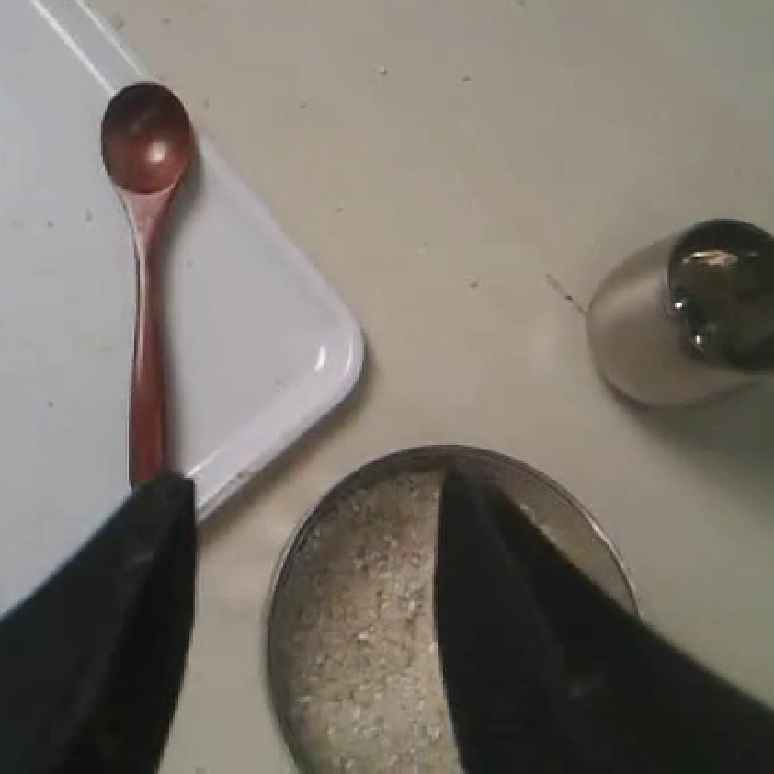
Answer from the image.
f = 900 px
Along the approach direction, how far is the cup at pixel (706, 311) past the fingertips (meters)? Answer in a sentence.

The approach-axis offset between the TCP and the cup at pixel (706, 311) is 0.256 m.

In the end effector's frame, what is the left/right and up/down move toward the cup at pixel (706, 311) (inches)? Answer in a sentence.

To center the cup at pixel (706, 311) on the tool axis, the gripper moves 6.5 in right and 2.7 in down.

